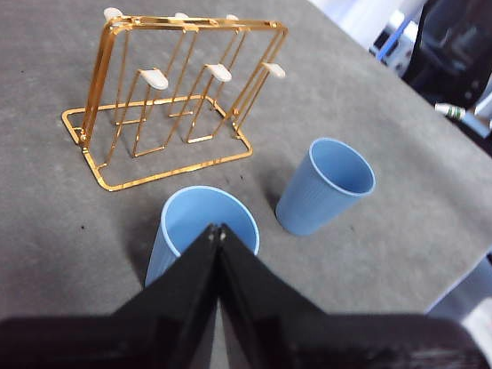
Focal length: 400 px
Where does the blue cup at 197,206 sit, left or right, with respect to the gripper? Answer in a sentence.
In this image, the blue cup at 197,206 sits on the gripper's left.

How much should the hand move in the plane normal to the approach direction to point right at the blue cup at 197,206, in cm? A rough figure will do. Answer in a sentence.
The sideways and vertical offset from the gripper's axis to the blue cup at 197,206 is 2 cm to the left and 10 cm down.

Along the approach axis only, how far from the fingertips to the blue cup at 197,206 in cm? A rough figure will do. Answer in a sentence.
Along the tool axis, the blue cup at 197,206 sits beyond the tool tip by 21 cm.

